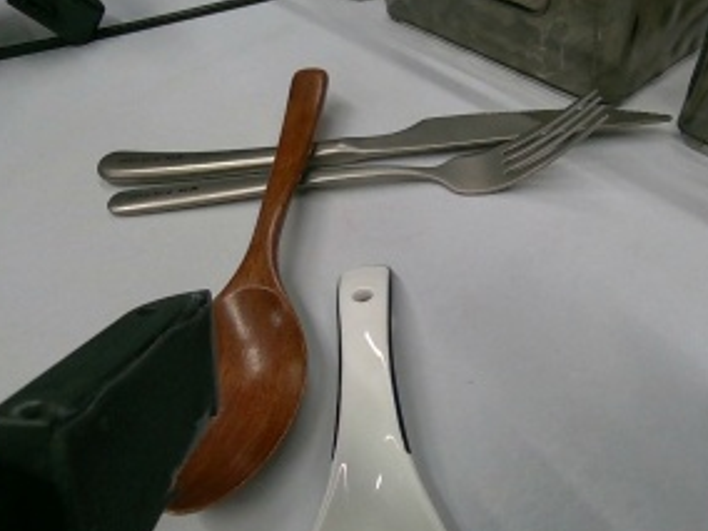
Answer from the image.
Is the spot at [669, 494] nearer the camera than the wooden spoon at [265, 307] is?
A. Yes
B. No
A
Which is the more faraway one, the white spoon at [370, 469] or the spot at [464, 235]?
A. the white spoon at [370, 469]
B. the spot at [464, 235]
B
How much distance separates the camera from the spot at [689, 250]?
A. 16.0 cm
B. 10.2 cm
A
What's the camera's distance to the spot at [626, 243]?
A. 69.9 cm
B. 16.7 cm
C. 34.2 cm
B
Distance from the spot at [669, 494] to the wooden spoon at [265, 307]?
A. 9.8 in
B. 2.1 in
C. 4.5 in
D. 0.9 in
C
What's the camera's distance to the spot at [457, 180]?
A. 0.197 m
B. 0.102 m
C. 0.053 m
A
